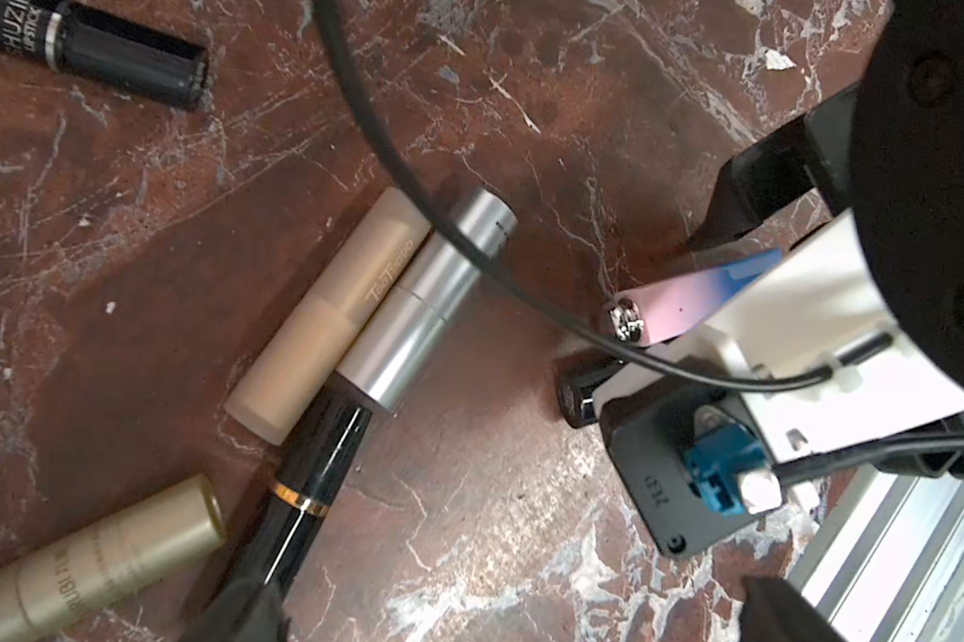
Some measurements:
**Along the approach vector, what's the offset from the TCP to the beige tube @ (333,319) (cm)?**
~11 cm

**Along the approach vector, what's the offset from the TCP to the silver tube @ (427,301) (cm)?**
~11 cm

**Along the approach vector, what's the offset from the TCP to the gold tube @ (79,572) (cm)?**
~5 cm

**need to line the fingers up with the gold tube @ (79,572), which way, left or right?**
Left

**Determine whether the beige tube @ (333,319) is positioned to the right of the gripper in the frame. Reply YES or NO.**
NO

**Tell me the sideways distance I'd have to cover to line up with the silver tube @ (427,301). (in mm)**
Left 26 mm

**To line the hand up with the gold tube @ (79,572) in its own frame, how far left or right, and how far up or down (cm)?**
Left 11 cm / down 6 cm

